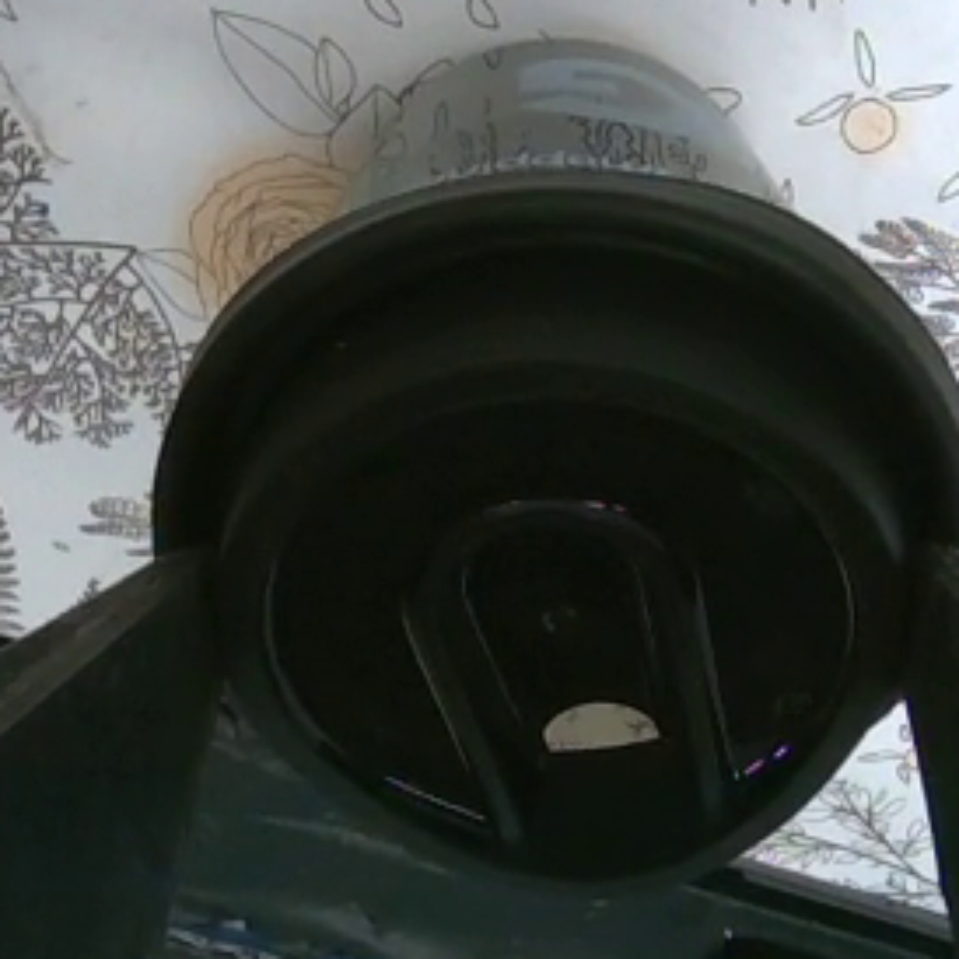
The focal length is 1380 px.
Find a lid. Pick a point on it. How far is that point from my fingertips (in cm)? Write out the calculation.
Where the fingertips would meet: pixel (558, 581), depth ≈ 14.9 cm
Lid: pixel (565, 467), depth ≈ 13.5 cm
Forward = object depth - fingertip depth = 13.5 - 14.9 = -1.4 cm
Right of the fingertips ≈ 0.1 cm
Down from the fingertips ≈ -1.3 cm
Distance = √(forward² + right² + down²) = √((-1.4)² + 0.1² + (-1.3)²) = 1.9 cm
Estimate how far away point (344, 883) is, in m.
0.329
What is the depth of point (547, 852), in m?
0.161
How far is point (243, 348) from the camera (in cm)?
14.2
